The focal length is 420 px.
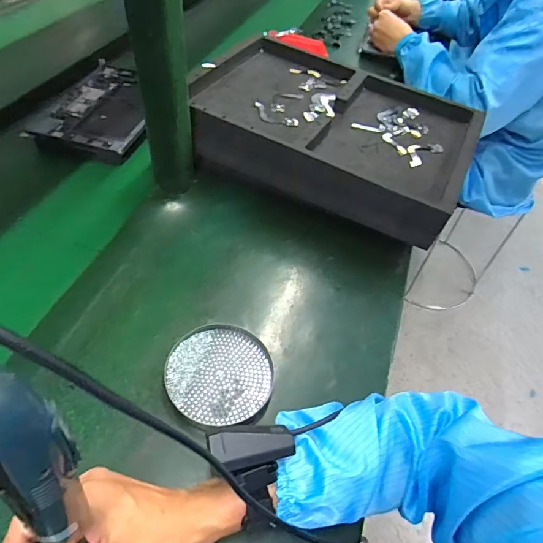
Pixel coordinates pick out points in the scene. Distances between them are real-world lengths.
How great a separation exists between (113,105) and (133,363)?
0.511 m

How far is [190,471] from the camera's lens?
406 mm

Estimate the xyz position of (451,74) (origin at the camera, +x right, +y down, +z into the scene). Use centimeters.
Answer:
(36.8, -40.2, 85.0)

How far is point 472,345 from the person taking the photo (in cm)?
151.0

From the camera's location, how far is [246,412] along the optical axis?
0.429 metres

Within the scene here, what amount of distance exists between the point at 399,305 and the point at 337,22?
0.939m

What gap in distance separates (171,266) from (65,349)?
159 millimetres

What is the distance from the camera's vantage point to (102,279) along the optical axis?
51.3 centimetres

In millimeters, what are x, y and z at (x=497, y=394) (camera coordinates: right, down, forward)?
(756, 412, 1390)

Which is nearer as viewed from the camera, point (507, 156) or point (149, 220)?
point (149, 220)

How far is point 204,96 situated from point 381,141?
0.910ft

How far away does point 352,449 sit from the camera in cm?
35.5

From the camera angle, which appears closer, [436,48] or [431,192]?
[431,192]

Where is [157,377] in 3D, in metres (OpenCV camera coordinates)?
(-0.121, 0.112, 0.442)

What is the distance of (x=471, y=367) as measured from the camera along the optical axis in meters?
1.458

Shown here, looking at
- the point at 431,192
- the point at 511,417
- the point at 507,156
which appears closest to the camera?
the point at 431,192

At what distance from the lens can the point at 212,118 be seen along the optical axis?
22.90 inches

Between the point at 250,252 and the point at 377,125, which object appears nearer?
the point at 250,252

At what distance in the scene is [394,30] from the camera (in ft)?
3.118

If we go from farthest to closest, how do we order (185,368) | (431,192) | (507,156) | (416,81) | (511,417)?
(511,417) > (507,156) > (416,81) > (431,192) > (185,368)

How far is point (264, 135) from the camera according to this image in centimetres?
55.8

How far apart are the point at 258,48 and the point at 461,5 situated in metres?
0.778

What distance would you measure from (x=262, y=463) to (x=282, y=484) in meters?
0.029
